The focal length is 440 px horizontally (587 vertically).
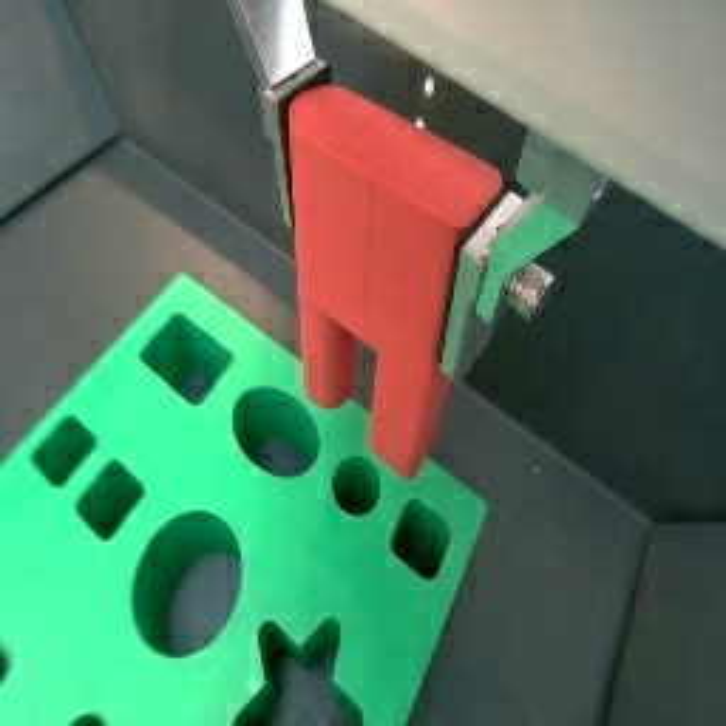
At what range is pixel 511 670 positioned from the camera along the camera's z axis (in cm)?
25.0

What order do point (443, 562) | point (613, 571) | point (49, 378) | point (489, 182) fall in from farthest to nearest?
point (49, 378) > point (613, 571) > point (443, 562) > point (489, 182)

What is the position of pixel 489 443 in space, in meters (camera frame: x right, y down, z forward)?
(0.095, 0.043, 0.314)

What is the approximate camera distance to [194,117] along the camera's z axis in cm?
38.2

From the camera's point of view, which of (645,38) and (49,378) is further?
(49,378)

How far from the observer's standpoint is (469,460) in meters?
0.308

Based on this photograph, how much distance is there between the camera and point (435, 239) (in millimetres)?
111

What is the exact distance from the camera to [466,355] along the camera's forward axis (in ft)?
0.419

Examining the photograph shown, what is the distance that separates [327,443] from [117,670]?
0.129 metres

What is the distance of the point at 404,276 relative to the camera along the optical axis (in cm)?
12.4

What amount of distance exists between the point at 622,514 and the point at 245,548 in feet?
0.800

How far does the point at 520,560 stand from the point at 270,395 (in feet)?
0.575

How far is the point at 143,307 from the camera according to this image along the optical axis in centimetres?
36.3

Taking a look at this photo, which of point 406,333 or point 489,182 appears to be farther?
point 406,333

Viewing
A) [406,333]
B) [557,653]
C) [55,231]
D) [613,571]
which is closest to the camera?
[406,333]

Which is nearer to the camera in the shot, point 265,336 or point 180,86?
point 265,336

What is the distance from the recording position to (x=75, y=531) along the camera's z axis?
22.8cm

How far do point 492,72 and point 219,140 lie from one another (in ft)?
1.140

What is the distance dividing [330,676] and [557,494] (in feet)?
0.565

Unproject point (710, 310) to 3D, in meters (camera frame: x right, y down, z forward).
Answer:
(0.180, -0.020, 0.222)

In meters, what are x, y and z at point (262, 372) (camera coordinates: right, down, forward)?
(-0.058, 0.005, 0.276)

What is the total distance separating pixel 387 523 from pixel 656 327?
170 millimetres

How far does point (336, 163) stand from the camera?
12.0 centimetres
